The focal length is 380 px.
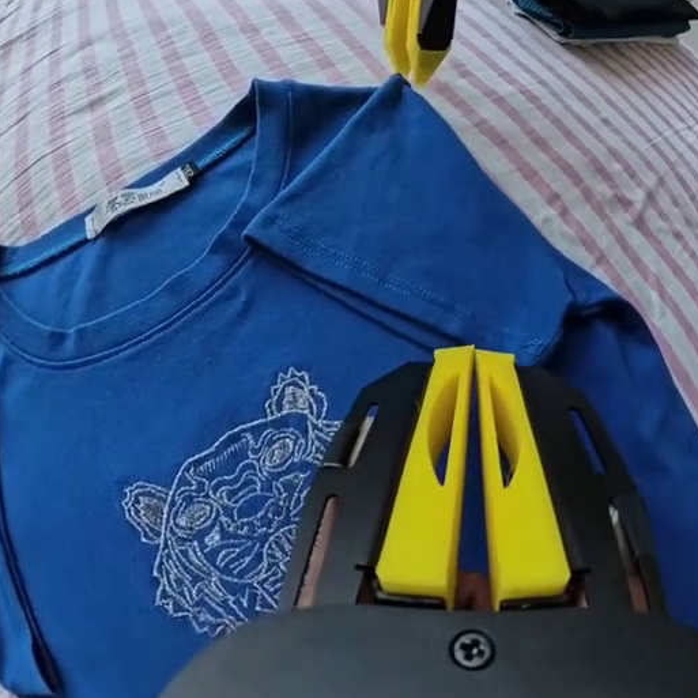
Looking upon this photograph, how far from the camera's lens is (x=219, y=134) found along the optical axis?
1.575 feet

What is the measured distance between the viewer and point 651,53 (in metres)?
0.673

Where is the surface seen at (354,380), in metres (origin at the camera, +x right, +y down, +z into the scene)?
(0.005, 0.031, 0.393)

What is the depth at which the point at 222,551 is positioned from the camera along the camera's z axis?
13.34 inches

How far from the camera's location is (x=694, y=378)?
41.8 centimetres

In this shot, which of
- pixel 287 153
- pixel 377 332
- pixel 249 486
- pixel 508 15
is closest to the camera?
pixel 249 486

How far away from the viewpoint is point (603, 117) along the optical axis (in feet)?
1.839

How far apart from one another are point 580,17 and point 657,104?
286mm

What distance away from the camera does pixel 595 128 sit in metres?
0.546

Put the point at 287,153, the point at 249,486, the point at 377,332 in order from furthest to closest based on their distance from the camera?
the point at 287,153 → the point at 377,332 → the point at 249,486

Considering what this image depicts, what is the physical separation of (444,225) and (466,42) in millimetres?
495

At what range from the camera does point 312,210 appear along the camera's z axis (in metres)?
0.452

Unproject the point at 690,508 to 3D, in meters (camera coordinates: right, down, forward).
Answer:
(0.447, 0.226, 0.350)

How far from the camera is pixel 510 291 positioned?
0.418 metres

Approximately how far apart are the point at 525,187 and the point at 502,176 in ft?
0.126

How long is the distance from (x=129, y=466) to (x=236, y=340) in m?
0.171

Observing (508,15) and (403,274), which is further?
(508,15)

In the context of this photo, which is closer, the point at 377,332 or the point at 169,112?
the point at 377,332

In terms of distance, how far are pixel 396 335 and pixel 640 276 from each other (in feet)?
1.321

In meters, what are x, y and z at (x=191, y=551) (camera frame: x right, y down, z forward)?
(-0.164, 0.191, 0.338)

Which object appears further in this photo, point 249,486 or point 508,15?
point 508,15

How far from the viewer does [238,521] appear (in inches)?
13.74

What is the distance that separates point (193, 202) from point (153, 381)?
0.221m
